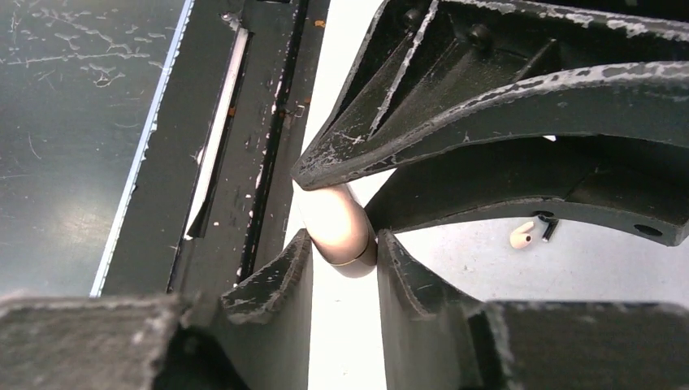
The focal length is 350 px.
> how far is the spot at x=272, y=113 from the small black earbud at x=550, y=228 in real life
29.1 centimeters.
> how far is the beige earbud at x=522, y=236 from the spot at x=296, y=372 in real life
28.1 centimeters.
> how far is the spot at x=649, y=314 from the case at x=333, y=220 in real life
10.2 centimeters.
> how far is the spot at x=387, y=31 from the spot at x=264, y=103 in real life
25.7 centimeters.
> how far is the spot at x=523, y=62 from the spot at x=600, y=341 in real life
8.3 centimeters.
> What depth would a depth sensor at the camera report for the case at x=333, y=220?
12.9 centimeters.
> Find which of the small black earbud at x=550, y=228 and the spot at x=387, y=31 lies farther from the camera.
The small black earbud at x=550, y=228.
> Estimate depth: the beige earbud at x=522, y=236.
31.1 centimeters.
